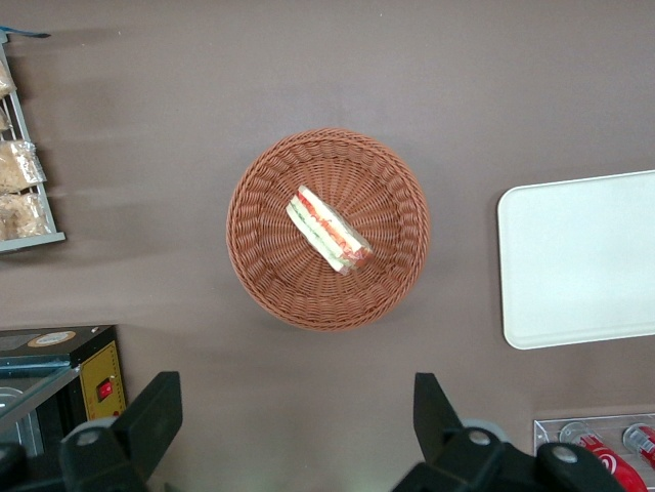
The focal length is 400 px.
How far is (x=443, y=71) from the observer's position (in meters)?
0.586

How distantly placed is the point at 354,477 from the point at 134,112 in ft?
2.316

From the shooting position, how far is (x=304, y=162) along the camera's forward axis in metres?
0.595

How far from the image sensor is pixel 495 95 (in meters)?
0.590

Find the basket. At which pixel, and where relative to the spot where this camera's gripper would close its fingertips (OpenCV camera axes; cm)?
(256, 277), offset (-10.0, -1.3, 43.8)

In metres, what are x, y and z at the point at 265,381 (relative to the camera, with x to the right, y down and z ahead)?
(-0.110, 0.220, 0.671)

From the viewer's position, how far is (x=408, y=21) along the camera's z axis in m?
0.575

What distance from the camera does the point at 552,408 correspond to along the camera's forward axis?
67.2 centimetres

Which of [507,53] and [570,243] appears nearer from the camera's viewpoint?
[507,53]

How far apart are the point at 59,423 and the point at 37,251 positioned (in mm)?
278

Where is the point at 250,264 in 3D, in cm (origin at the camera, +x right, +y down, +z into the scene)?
(-12.0, 2.0, 59.8)

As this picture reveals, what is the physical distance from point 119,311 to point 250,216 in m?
0.281

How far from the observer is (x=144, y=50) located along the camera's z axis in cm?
58.7

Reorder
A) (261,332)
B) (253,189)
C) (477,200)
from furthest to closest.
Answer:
(261,332) > (477,200) > (253,189)

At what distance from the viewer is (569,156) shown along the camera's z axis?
23.75 inches

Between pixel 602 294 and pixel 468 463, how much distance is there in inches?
26.74

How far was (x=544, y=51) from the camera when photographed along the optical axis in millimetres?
579

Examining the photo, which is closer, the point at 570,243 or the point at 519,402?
the point at 570,243
